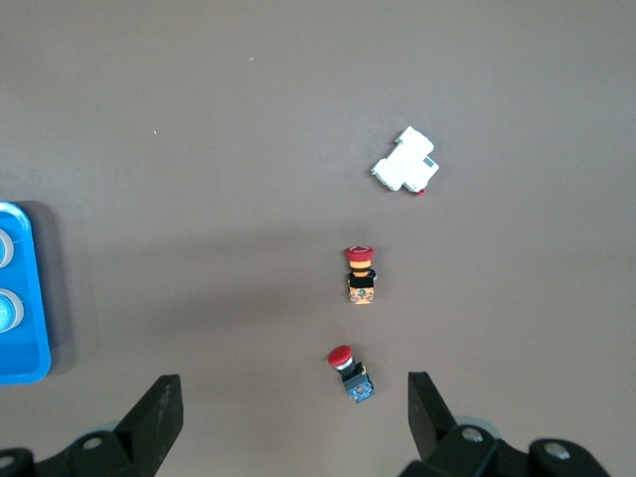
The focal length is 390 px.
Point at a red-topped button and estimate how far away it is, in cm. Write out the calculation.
Position in the image: (341, 355)
Edge pixels: (328, 362), (351, 350)
Size in pixels = √((351 − 328)² + (362 − 350)²) = 26 px
Physical size ≈ 3.7 cm
Distance from the camera = focal length × physical size ÷ size in pixels = 390 × 3.7 ÷ 26 = 55.5 cm
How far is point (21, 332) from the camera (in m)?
0.574
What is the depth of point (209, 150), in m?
0.535
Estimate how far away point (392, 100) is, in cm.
52.4
